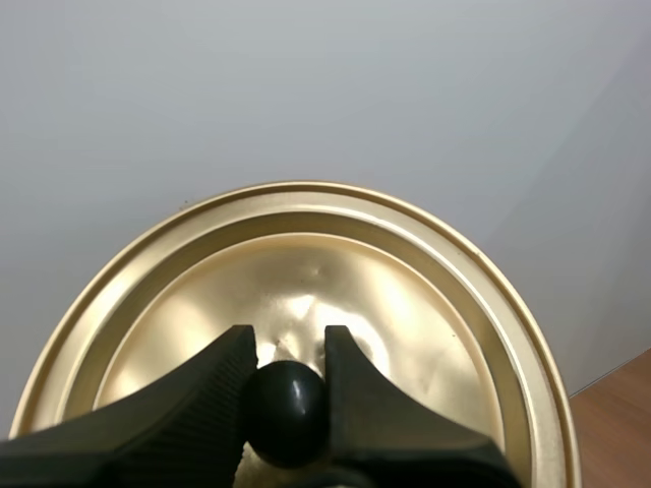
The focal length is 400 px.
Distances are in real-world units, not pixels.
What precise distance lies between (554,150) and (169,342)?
44.2 cm

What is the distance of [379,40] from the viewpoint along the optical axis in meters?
0.316

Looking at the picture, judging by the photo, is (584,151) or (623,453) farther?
(623,453)

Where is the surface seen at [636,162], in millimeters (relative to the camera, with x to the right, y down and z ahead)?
(378, -101, 488)

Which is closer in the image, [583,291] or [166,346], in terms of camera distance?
[166,346]

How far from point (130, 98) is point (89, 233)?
10.8 centimetres

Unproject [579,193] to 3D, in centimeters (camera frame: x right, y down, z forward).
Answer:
(29.8, -6.0, 47.4)

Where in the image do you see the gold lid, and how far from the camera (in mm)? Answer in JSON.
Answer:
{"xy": [427, 295], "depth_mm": 145}

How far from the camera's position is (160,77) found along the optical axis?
27.2 centimetres

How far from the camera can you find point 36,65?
24.7 cm

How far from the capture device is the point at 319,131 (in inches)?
12.95

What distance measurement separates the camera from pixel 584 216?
0.492 m

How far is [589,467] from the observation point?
53.4 centimetres

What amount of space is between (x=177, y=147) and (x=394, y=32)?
195 millimetres

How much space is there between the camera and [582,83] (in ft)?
1.341

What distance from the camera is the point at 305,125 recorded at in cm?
32.3

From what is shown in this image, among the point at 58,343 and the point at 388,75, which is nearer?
the point at 58,343

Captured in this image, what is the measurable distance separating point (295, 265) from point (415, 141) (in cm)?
25.4
